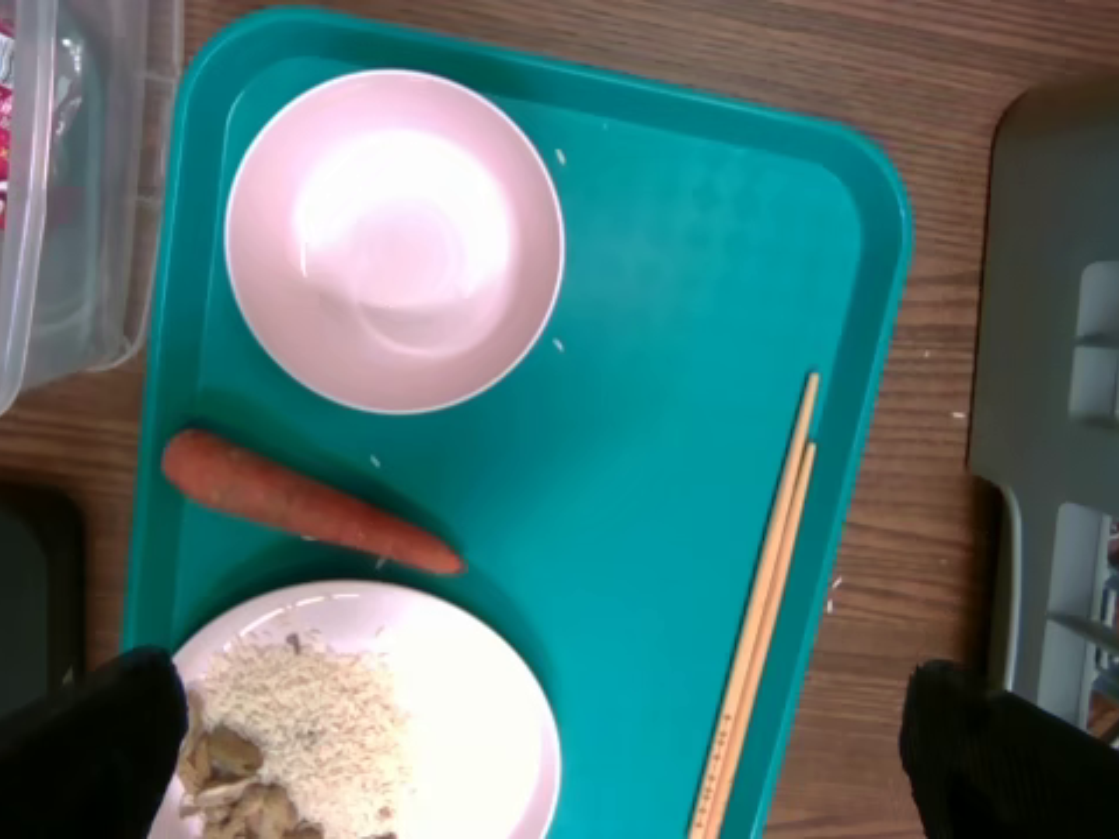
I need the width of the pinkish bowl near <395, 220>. That'd be about 12.0 cm.
